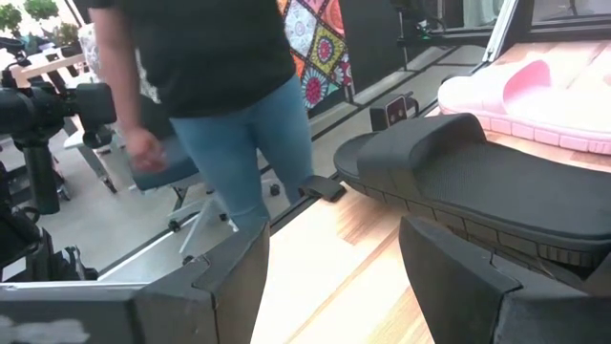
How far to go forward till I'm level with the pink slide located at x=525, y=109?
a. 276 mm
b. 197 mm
a
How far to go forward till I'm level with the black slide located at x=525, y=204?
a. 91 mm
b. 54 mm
a
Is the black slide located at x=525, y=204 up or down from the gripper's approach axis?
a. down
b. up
a
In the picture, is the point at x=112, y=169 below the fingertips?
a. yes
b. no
b
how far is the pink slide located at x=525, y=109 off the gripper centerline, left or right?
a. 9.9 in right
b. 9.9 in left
a
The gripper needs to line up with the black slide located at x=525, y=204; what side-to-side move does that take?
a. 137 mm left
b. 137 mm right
b
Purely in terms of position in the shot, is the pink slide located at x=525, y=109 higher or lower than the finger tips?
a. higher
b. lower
a
